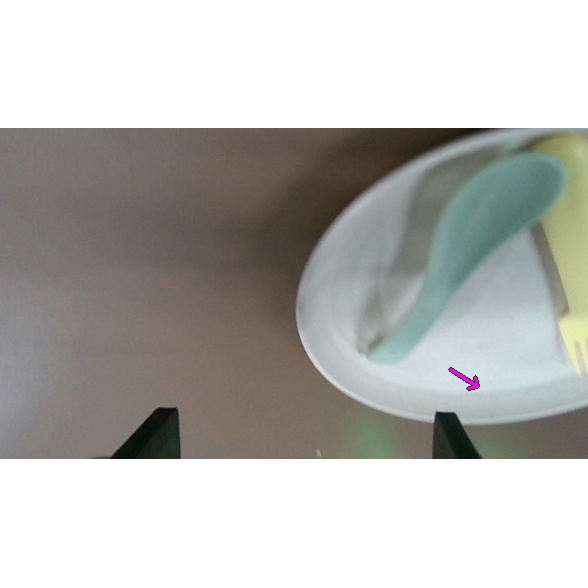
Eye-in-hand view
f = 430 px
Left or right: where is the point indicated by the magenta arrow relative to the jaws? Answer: Right.
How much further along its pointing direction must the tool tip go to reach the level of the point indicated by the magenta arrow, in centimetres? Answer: 10.8 cm.
